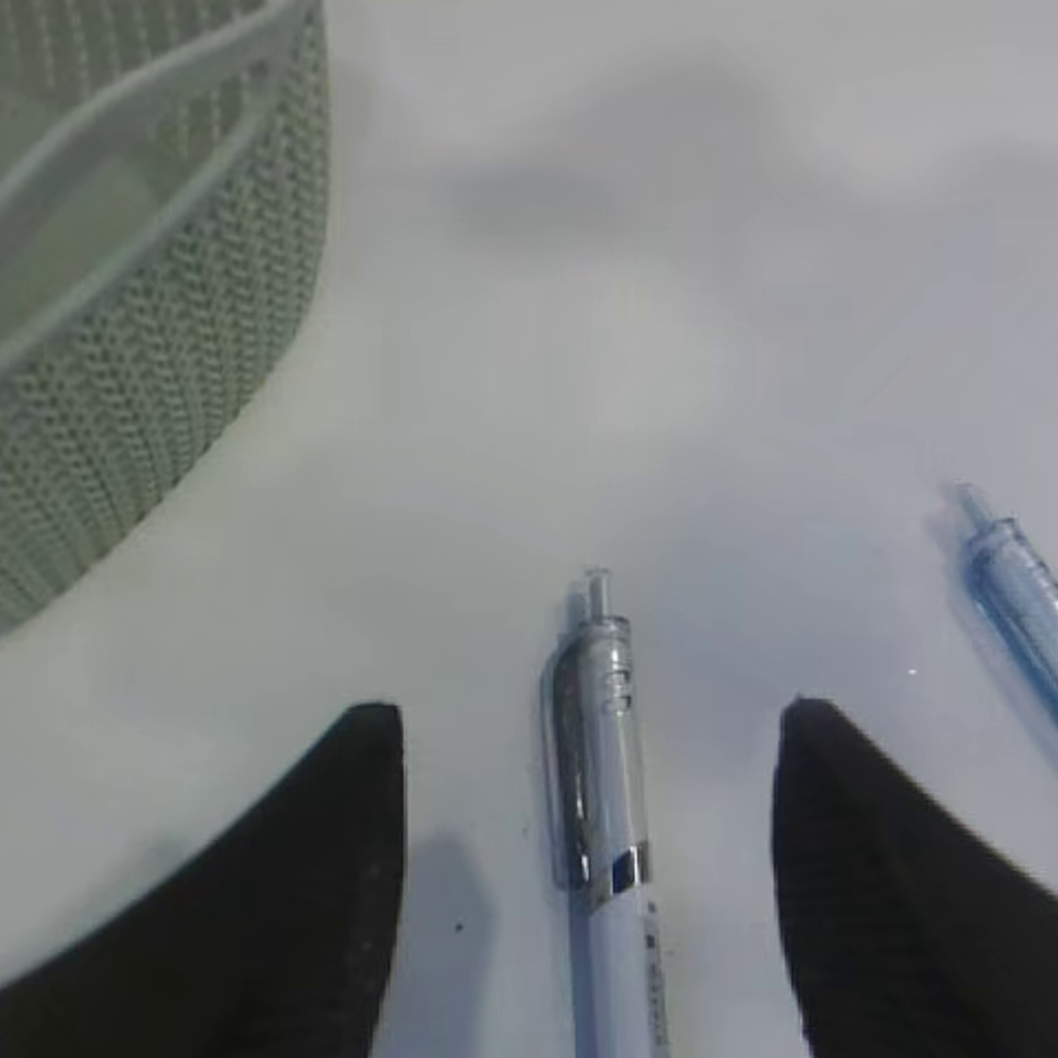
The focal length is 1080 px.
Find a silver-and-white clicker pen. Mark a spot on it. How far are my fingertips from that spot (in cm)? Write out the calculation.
Where the fingertips would meet: pixel (593, 777), depth ≈ 12.0 cm
Silver-and-white clicker pen: pixel (602, 836), depth ≈ 18.9 cm
Forward = object depth − fingertip depth = 18.9 − 12.0 = 6.9 cm
Right of the fingertips ≈ 0.3 cm
Down from the fingertips ≈ 2.8 cm
Straight-line distance = √(forward² + right² + down²) = √(6.9² + 0.3² + 2.8²) = 7.5 cm
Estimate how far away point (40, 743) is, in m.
0.199
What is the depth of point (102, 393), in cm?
17.3
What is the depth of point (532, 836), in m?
0.196
